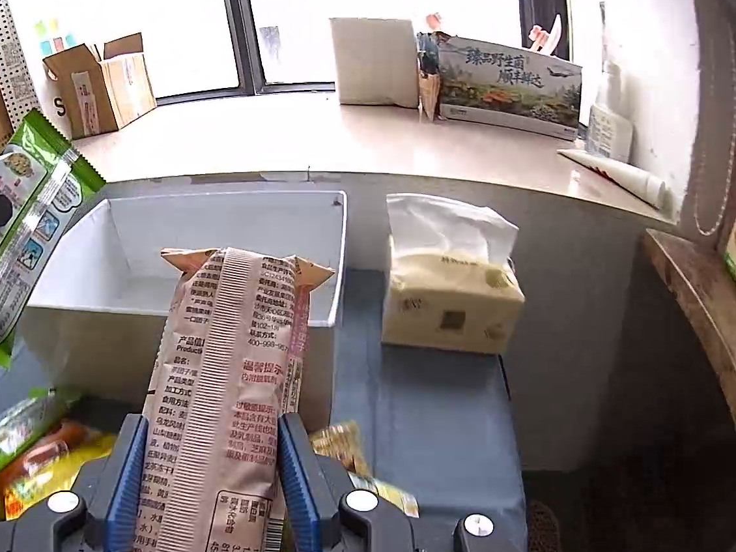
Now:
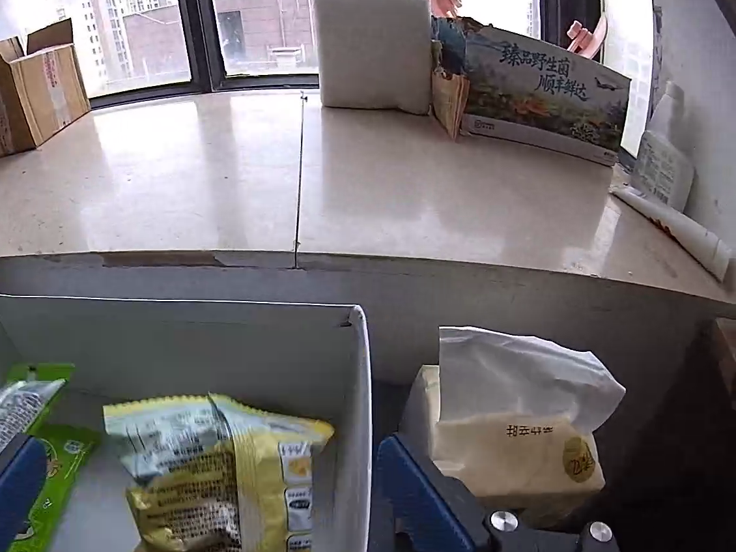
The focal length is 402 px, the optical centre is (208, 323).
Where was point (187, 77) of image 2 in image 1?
[235, 84]
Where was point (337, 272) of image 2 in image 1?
[332, 182]
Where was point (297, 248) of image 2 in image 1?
[309, 169]
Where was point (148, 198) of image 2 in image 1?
[215, 152]
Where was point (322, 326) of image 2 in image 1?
[322, 205]
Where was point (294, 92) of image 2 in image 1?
[319, 95]
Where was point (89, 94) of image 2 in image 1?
[156, 94]
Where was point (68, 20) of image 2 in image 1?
[138, 34]
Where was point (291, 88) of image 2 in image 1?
[317, 92]
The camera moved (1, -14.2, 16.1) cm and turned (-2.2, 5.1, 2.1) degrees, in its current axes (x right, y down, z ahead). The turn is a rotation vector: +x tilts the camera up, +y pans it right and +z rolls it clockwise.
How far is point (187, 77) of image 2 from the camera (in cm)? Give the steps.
Match in image 1: (235, 84)
Lens distortion: too large to triangulate
Depth ≈ 69.4 cm
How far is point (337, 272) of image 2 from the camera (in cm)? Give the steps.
Match in image 1: (332, 182)
Lens distortion: too large to triangulate
Depth ≈ 25.3 cm
